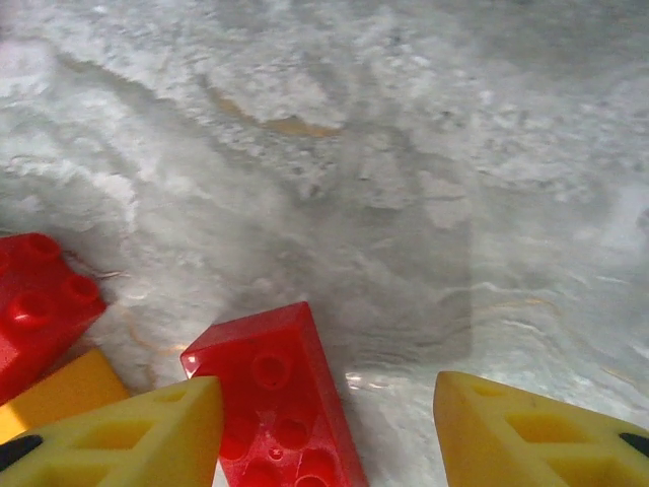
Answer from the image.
Viewed from the camera, which direction does the red lego at pixel (287,438) move if it trades places with the orange-yellow brick at pixel (86,385): right or left?
Answer: left
Which direction, as seen by the camera, would carry the red lego at pixel (287,438) toward the orange-yellow brick at pixel (86,385) rather than away from it: right or left?
Answer: left
